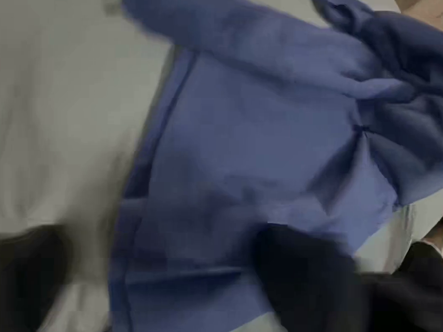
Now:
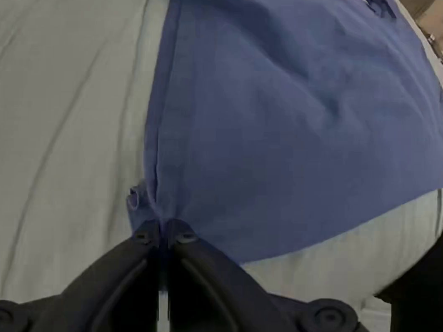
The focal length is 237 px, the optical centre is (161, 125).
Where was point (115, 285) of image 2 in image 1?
on the gripper
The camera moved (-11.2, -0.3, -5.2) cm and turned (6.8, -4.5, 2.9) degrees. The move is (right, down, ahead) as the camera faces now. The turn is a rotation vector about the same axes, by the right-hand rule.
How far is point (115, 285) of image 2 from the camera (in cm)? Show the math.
Same point in image 1: it moves with the camera, so can't triangulate
Estimated depth ≈ 6.2 cm
